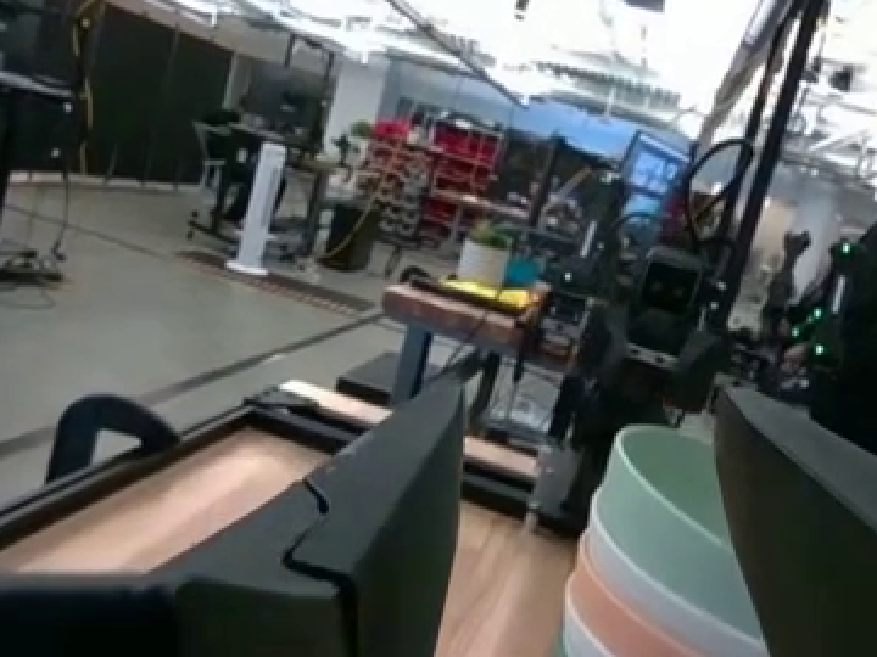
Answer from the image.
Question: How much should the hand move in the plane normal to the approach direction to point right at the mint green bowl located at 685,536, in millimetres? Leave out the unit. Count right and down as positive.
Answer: 42, 115

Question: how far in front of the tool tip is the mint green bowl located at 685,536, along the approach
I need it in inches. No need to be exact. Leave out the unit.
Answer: 5

